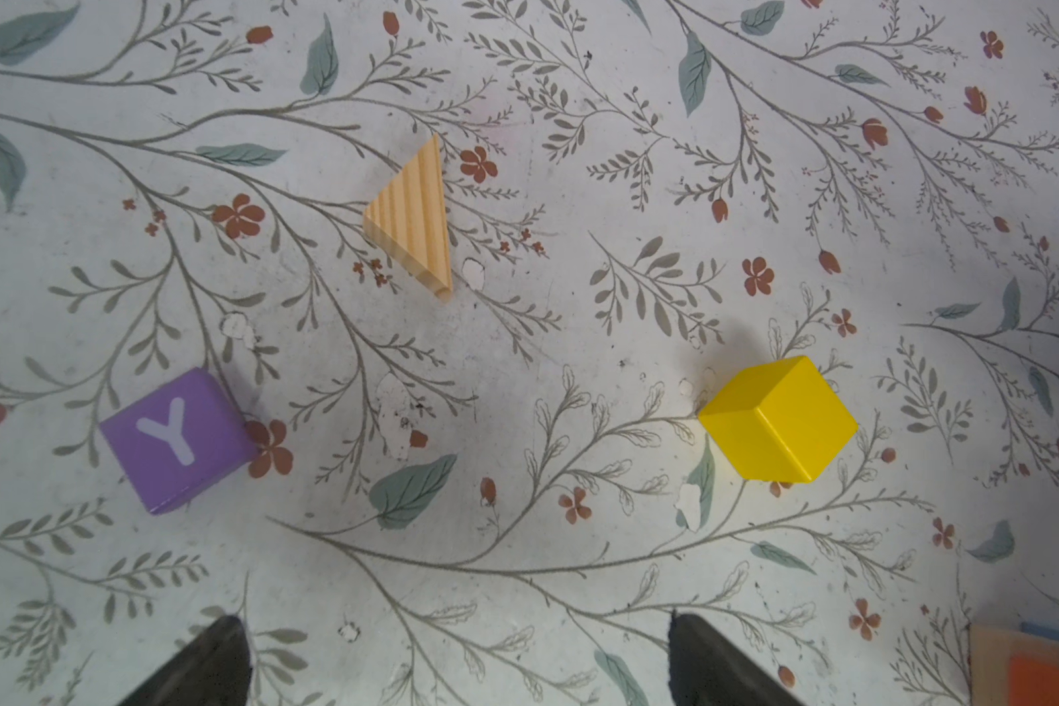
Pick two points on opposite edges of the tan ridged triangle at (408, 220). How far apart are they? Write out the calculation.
Physical size ≈ 2.8 cm
Edges: (364, 225), (445, 217)
Apparent size = √((445 - 364)² + (225 - 217)²) = 81 px
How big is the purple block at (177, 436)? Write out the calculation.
Physical size ≈ 3.1 cm
Edges: (151, 392), (207, 486)
Apparent size = √((207 - 151)² + (486 - 392)²) = 109 px
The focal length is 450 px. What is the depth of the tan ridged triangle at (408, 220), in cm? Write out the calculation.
Depth = focal length · physical size / apparent size = 450 · 2.8 / 81 = 15.6 cm
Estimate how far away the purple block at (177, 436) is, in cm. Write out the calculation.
Depth = focal length · physical size / apparent size = 450 · 3.1 / 109 = 12.8 cm
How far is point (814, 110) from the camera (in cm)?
21.3
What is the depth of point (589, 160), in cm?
18.7
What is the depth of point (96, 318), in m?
0.145
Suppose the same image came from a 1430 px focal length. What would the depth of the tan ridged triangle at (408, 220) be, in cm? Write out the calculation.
Depth = focal length · physical size / apparent size = 1430 · 2.8 / 81 = 49.4 cm
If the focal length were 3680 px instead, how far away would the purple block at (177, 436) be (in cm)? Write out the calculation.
Depth = focal length · physical size / apparent size = 3680 · 3.1 / 109 = 104.7 cm
